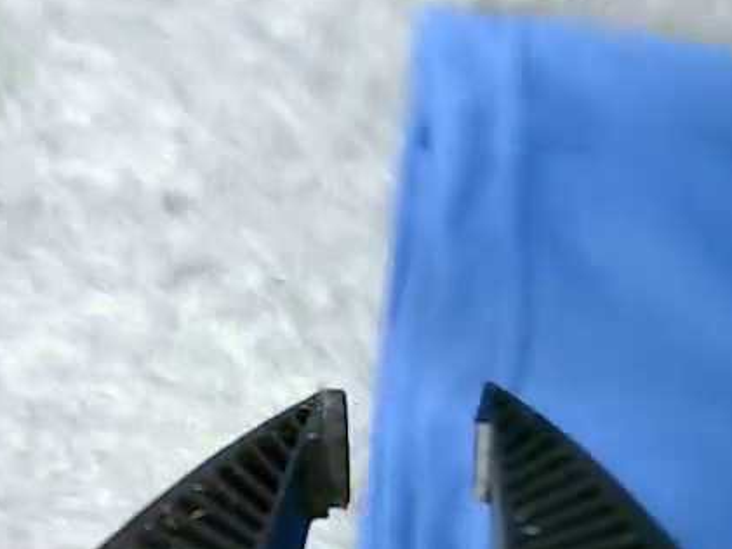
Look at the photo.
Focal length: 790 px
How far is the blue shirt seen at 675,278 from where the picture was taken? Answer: Approx. 16.0 cm.
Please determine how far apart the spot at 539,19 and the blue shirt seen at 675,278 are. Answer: Approx. 5.8 cm.
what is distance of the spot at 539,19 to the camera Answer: Approx. 15.4 cm.
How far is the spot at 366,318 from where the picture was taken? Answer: Approx. 16.0 cm.
